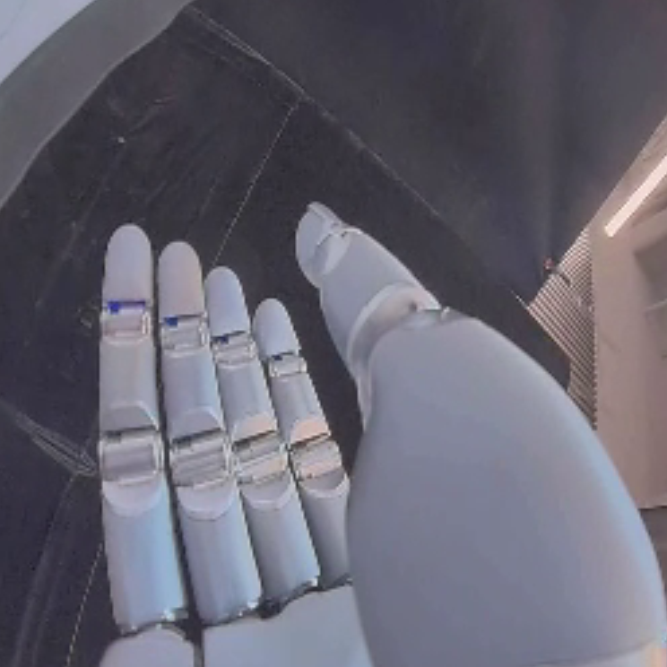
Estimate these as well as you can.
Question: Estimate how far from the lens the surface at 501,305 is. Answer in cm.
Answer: 110.5

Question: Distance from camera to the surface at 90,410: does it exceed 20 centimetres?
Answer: yes

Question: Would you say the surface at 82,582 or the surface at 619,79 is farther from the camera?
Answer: surface at 619,79

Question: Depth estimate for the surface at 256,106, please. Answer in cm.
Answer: 84.8

